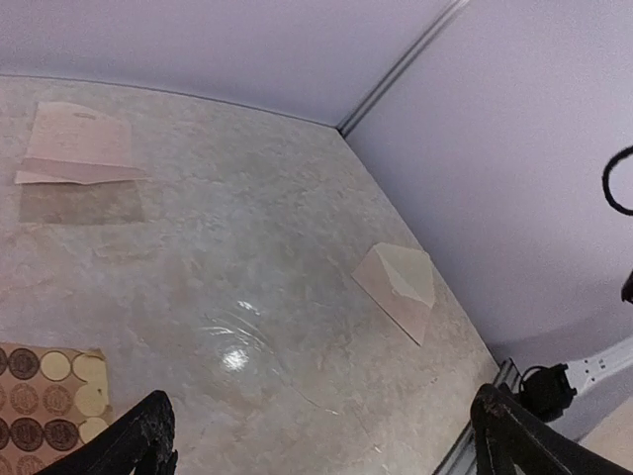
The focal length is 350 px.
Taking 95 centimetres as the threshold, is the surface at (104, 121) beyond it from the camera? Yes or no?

no

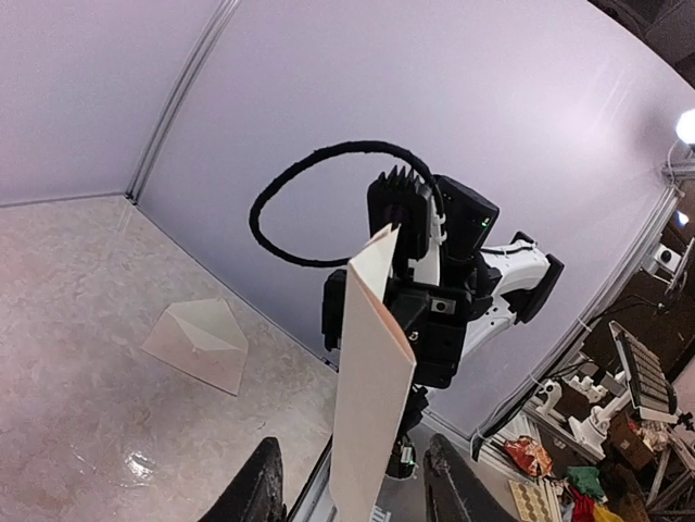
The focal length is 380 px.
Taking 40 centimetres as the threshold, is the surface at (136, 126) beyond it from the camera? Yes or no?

yes

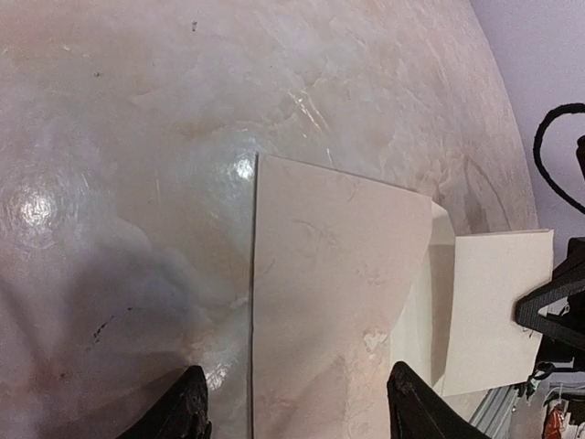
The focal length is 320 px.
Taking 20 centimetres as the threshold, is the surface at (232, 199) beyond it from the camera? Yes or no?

no

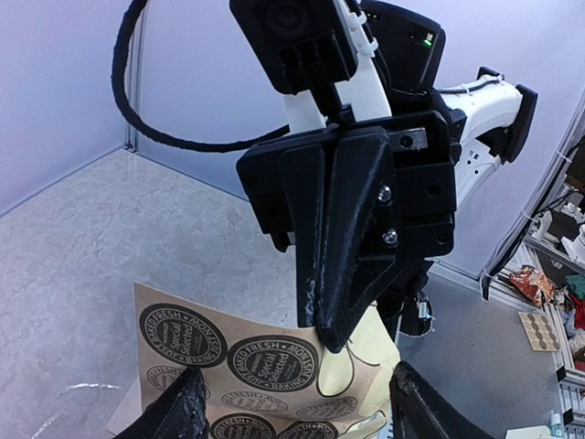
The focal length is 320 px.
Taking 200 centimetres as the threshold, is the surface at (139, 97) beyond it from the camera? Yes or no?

no

